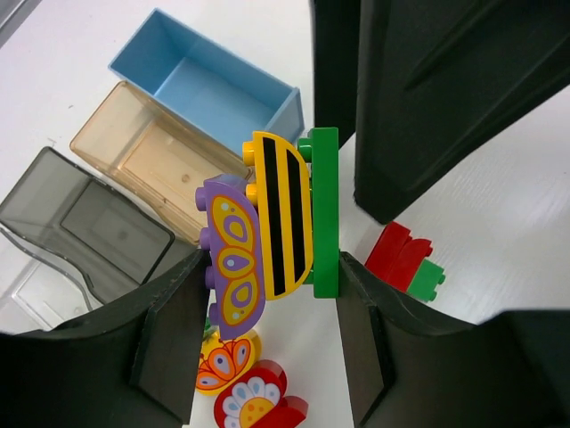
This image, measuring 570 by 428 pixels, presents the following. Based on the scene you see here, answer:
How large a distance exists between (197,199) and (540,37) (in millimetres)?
109

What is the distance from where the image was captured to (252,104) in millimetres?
369

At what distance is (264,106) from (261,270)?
0.272 metres

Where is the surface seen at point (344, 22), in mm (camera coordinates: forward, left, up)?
(161, -26, 89)

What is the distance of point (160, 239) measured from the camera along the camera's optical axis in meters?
0.355

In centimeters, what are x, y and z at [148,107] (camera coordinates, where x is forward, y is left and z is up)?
(35.7, 14.4, 11.0)

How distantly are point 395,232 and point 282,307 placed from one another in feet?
0.409

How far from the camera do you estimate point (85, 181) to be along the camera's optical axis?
0.374 meters

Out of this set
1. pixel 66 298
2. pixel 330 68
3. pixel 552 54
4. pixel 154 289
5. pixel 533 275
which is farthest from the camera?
pixel 66 298

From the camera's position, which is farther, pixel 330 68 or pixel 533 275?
pixel 533 275

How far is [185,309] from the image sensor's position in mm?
109

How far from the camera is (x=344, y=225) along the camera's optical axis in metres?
0.337

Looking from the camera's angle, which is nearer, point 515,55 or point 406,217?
point 515,55

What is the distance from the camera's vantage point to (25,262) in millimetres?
368

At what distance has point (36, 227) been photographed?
0.342 m

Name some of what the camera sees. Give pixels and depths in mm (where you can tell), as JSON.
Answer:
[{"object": "clear bin", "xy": [31, 290]}, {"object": "smoky grey bin", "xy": [75, 218], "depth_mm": 369}, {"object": "yellow-orange brick", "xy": [223, 356], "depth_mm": 295}, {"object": "tan bin", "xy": [147, 156], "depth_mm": 374}]

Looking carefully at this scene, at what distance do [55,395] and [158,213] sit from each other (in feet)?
0.866

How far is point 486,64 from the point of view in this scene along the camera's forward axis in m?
0.079
